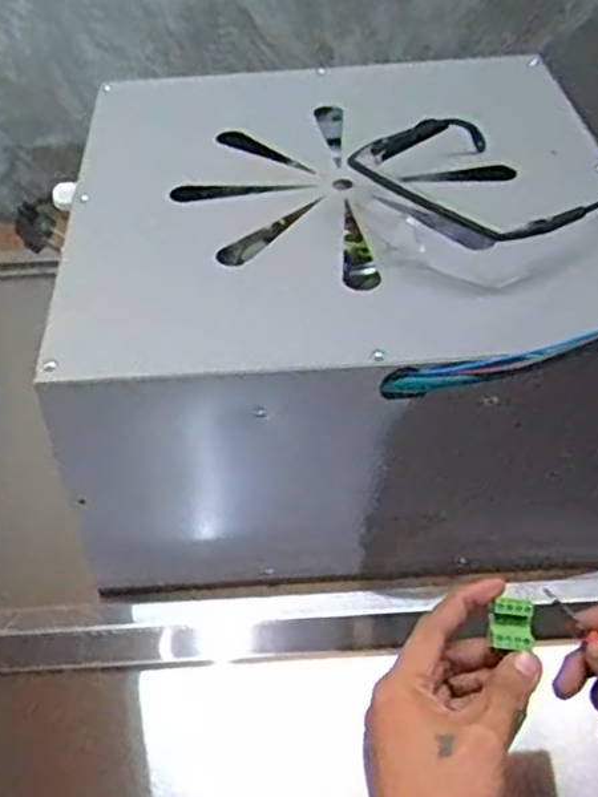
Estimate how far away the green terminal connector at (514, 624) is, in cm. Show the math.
Edges: (509, 596), (509, 652)
True size ≈ 3.2 cm
Apparent size = 652 - 596 = 56 px
Focal length ≈ 860 px
Distance from the camera = focal length × true size / apparent size = 860 × 3.2 / 56 = 49.1 cm
